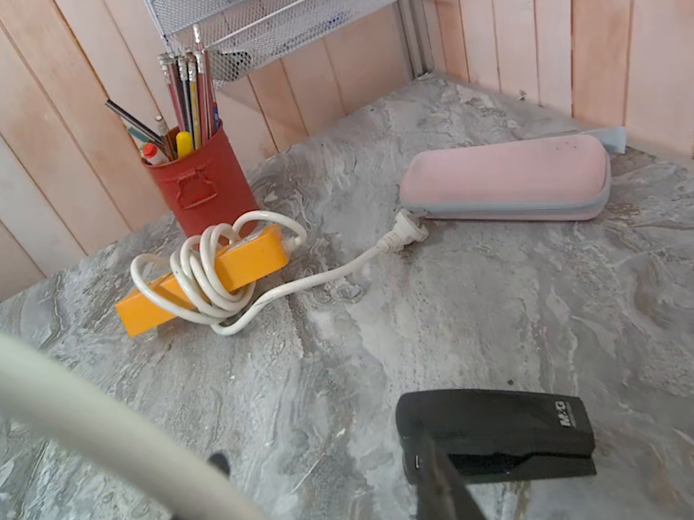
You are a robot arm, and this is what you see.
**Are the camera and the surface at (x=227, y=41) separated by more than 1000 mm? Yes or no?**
no

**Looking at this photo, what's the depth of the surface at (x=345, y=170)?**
582 mm

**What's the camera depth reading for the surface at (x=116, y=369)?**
453 mm

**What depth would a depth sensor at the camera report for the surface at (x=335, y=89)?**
726 mm

